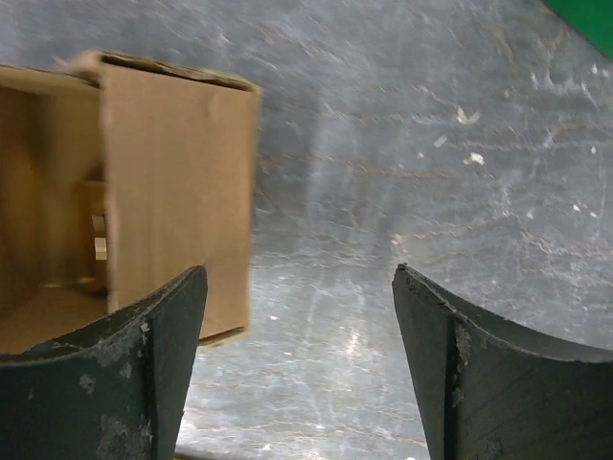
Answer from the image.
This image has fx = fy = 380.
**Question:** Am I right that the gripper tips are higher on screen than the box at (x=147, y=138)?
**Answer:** No.

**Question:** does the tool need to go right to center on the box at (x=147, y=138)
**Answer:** No.

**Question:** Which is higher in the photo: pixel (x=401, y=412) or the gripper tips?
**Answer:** The gripper tips.

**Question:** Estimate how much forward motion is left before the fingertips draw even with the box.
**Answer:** 0.035 meters.

